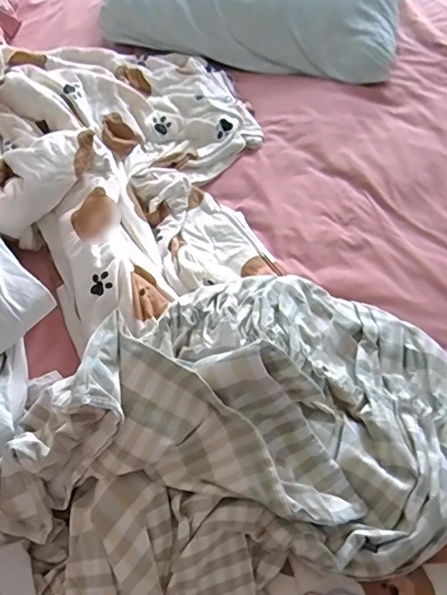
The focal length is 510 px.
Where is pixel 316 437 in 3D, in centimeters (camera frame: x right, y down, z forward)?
(11.6, 17.7, 63.6)

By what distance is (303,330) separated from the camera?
747 mm

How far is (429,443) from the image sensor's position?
26.77 inches

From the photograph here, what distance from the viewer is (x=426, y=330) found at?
0.853m

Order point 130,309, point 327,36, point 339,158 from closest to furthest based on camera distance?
point 130,309, point 339,158, point 327,36

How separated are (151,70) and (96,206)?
0.444m

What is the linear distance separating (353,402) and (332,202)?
0.442 m

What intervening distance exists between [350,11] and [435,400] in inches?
34.58

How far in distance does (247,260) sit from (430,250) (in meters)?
0.328

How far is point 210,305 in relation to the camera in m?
0.706

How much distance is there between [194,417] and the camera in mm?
558

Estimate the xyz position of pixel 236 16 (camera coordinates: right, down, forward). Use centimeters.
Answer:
(2.3, -60.1, 121.3)

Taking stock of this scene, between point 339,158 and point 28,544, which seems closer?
point 28,544

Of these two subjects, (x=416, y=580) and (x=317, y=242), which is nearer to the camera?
(x=416, y=580)

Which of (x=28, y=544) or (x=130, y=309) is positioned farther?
(x=130, y=309)

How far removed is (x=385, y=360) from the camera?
0.789 metres

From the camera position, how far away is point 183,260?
2.751 feet

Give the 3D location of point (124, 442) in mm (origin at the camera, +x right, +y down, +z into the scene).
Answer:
(-107, 158, 531)

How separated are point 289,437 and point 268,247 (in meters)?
0.407

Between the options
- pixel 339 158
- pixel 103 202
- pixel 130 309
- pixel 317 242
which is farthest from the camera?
pixel 339 158

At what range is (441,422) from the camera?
0.718 meters

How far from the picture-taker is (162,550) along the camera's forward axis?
1.742ft

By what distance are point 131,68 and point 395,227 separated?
65.6cm
